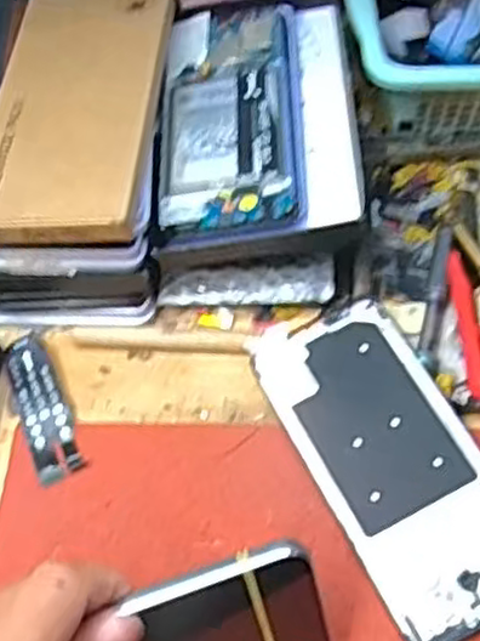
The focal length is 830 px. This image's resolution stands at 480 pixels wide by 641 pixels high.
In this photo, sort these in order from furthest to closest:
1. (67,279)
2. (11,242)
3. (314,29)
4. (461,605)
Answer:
1. (314,29)
2. (67,279)
3. (11,242)
4. (461,605)

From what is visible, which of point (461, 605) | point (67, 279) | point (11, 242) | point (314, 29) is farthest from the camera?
point (314, 29)

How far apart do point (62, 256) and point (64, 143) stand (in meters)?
0.055

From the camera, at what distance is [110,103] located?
1.342 ft

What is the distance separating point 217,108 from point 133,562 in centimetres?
23.2

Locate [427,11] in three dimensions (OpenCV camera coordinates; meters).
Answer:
(0.115, -0.189, 0.505)

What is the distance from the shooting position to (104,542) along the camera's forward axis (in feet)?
1.253

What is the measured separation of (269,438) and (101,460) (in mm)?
83

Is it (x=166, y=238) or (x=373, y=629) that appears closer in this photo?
(x=373, y=629)

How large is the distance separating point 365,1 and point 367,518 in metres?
0.278

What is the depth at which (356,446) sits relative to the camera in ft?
1.263

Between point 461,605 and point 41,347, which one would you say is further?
point 41,347

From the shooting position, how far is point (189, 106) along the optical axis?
44.1 centimetres

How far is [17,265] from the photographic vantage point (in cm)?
41.5

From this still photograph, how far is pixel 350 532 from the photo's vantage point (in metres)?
0.370

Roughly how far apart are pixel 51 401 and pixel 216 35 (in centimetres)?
22.2

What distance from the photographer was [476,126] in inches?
18.61

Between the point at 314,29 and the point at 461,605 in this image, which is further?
the point at 314,29

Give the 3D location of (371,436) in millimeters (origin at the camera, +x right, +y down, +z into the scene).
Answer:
(61, 54, 385)

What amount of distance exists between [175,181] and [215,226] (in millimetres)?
37

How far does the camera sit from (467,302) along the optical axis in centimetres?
42.0

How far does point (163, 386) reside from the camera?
0.432 meters

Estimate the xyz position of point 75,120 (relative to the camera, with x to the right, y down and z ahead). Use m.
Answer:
(-0.081, -0.098, 0.406)
